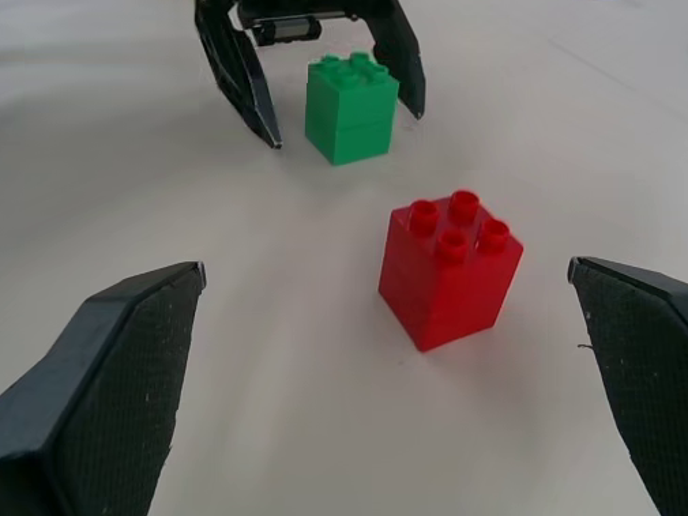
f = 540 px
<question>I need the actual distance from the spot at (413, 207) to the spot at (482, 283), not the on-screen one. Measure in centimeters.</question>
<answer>3.2 centimeters</answer>
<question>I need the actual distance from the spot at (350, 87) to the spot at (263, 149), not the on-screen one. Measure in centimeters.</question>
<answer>5.4 centimeters</answer>
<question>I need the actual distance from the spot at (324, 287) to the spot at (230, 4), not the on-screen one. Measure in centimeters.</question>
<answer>14.4 centimeters</answer>
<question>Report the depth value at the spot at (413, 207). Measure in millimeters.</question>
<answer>170 millimeters</answer>
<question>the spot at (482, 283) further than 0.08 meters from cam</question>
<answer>yes</answer>
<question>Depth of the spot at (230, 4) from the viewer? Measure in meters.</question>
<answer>0.246 meters</answer>
